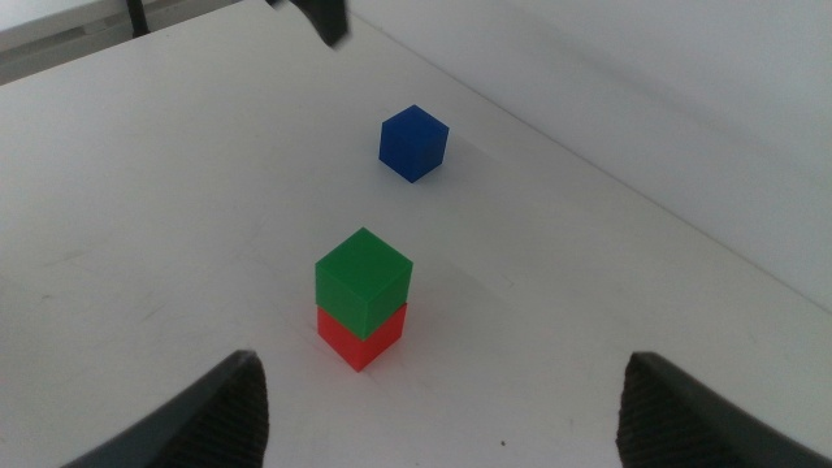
Does aligning the hand with the green cube at pixel column 362, row 272 involve moving right?
Answer: Nope
fingertips to the green cube at pixel column 362, row 272, forward component along the approach axis only in centimetres?
Answer: 28.1 cm
